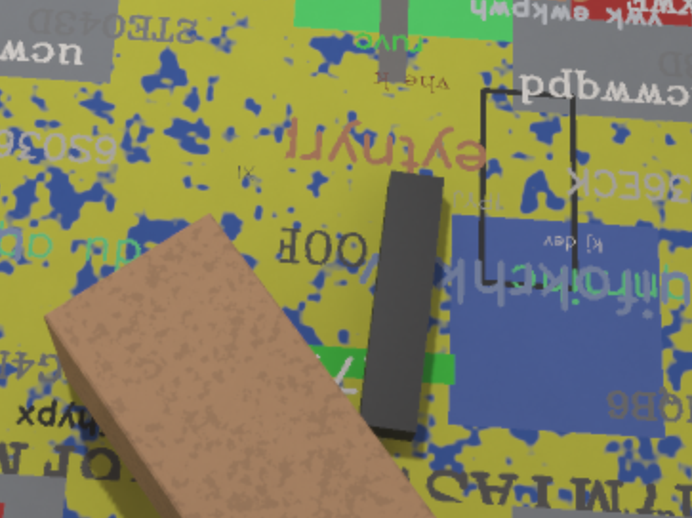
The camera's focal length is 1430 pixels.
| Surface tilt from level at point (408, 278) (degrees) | 0 |
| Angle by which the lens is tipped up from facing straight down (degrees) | 23 |
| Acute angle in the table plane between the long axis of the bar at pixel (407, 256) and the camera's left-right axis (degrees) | 83 |
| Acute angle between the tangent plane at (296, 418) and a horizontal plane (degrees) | 0 |
